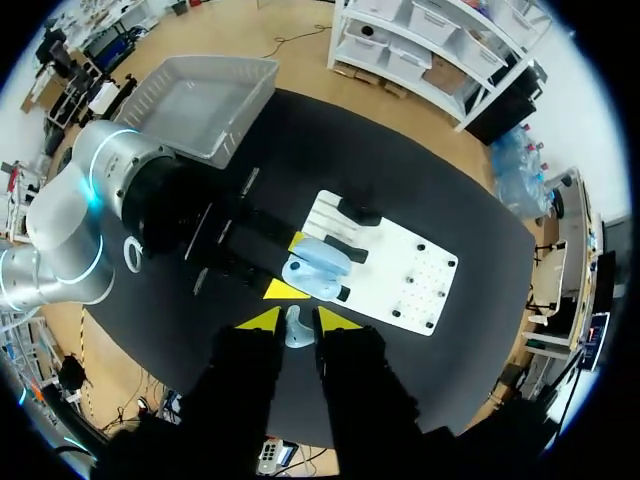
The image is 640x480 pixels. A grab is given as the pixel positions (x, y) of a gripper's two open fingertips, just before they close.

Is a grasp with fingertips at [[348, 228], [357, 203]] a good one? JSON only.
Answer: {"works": true}

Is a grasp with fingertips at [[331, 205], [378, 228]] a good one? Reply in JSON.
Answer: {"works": true}

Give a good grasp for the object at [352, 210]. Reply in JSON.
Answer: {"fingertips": [[349, 229], [360, 203]]}

